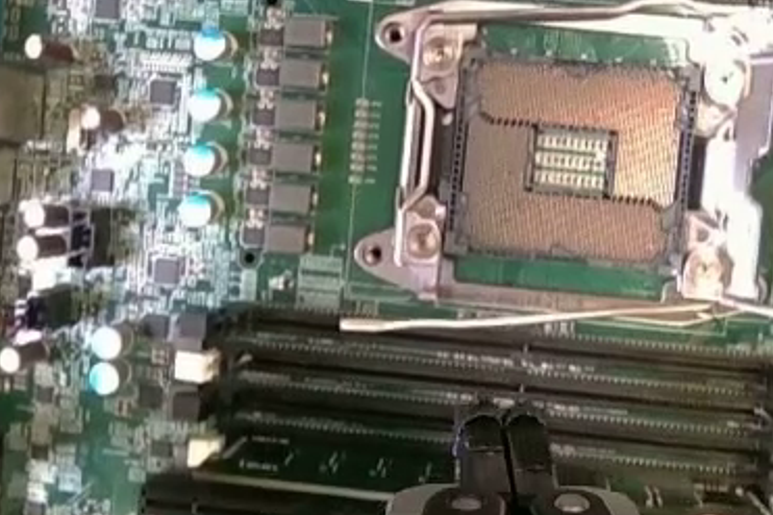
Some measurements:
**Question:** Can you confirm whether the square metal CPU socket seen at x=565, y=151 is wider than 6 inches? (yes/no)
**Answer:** no

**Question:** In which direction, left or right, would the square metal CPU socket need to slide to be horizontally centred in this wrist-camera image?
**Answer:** left

